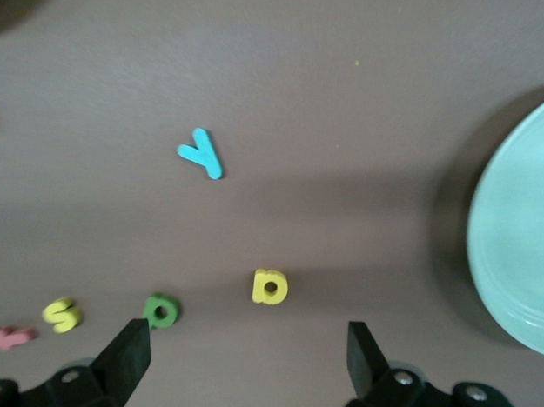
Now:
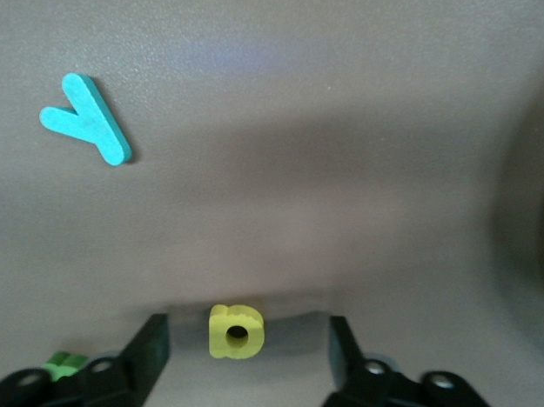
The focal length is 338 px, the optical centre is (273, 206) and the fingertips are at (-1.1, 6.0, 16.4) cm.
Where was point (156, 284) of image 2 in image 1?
[224, 253]
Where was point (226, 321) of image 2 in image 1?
[265, 278]
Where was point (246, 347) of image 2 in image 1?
[276, 296]
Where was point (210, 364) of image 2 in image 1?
[250, 308]
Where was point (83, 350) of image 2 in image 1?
[173, 292]
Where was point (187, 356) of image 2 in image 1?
[236, 301]
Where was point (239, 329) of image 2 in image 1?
[272, 284]
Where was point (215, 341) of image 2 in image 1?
[256, 290]
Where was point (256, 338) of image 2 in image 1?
[282, 291]
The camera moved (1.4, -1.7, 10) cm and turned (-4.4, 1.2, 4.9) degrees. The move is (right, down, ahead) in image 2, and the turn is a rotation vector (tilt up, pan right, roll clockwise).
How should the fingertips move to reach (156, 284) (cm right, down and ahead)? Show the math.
In image 1: (224, 253)
Lens distortion: small
Corrected for the turn = (224, 253) rotated by (4.4, -1.2, -4.9) degrees = (220, 231)
Parallax in x = 220 - 156 = 64 px
Pixels from centre = 220 - 273 = -53 px
Depth = (focal length * move right - pixels from centre * move ahead) / parallax = (338 * 1.4 - (-53) * 10) / 64 = (473.2 - (-530)) / 64 = 1003.2 / 64 = 15.7 cm
Right of the camera = (x - centre x) * depth / focal length = (156 - 273) * 15.7 / 338 = -5.4 cm
Down from the camera = (y - centre y) * depth / focal length = (284 - 206) * 15.7 / 338 = 3.6 cm
From the fingertips = (right, down, depth) - fingertips = (-5.4, 3.6, 15.7) - (-1.1, 6.0, 16.4) = (-4.3, -2.4, -0.7) cm
If I closed now, would that point be between the fingertips? no
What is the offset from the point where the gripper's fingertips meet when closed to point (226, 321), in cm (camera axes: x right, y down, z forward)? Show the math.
In image 1: (265, 278)
Lens distortion: small
Corrected for the turn = (265, 278) rotated by (4.4, -1.2, -4.9) degrees = (263, 252)
Parallax in y = 252 - 321 = -69 px
Pixels from centre = 252 - 206 = 46 px
Depth = (focal length * move down - pixels from centre * move ahead) / parallax = (338 * (-1.7) - 46 * 10) / (-69) = (-574.6 - 460) / (-69) = -1034.6 / (-69) = 15.0 cm
Right of the camera = (x - centre x) * depth / focal length = (226 - 273) * 15.0 / 338 = -2.1 cm
Down from the camera = (y - centre y) * depth / focal length = (321 - 206) * 15.0 / 338 = 5.1 cm
From the fingertips = (right, down, depth) - fingertips = (-2.1, 5.1, 15.0) - (-1.1, 6.0, 16.4) = (-1.0, -0.9, -1.4) cm
If I closed now, would that point be between the fingertips? yes
